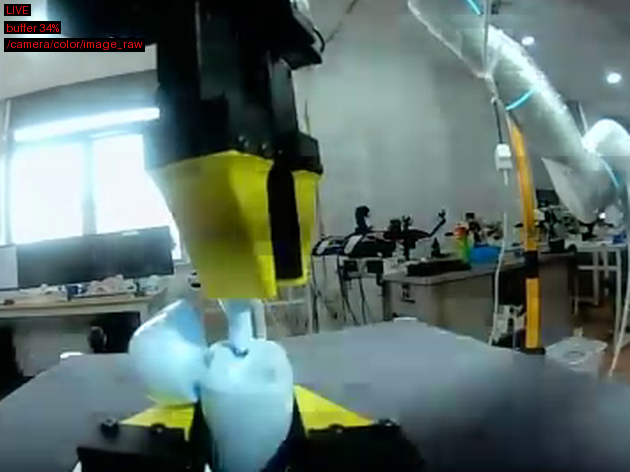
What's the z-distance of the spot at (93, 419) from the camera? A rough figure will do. approx. 31 cm
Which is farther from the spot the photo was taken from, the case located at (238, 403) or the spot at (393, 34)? the spot at (393, 34)
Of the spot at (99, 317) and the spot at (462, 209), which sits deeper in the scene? the spot at (462, 209)
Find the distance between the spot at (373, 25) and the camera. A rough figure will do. approx. 283 cm
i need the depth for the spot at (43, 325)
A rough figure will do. approx. 215 cm
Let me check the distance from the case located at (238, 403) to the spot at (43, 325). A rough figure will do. approx. 289 cm
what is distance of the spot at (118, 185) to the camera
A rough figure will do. approx. 265 cm
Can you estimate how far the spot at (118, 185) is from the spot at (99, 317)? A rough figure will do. approx. 118 cm
